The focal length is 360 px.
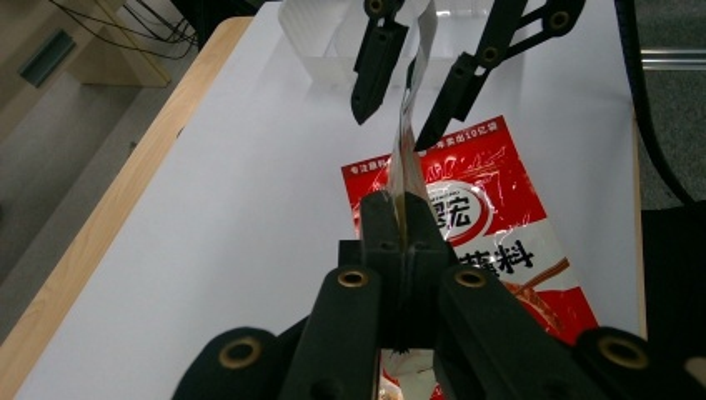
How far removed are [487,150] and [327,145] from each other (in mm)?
166

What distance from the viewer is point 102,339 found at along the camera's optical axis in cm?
34.7

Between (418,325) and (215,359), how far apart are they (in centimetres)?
4.5

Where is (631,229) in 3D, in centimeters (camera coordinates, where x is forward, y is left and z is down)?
(27.9, -21.7, 2.3)

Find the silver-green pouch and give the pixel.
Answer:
(408, 159)

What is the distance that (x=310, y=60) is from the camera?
412mm

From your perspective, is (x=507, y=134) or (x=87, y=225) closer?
(x=507, y=134)

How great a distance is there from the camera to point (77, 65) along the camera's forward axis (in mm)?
1654

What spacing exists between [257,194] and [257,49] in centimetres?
25.1

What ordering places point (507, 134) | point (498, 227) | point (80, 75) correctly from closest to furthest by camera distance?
point (498, 227) → point (507, 134) → point (80, 75)

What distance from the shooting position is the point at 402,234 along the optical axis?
89 millimetres

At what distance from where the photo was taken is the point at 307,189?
1.229 feet

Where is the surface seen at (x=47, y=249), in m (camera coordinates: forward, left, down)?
(1.280, 1.093, 0.175)

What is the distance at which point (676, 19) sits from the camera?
3.543 ft

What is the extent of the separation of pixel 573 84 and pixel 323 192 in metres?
0.271

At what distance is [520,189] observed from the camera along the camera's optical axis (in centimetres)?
30.5

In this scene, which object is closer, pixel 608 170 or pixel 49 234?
pixel 608 170

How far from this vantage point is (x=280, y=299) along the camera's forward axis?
0.323 meters
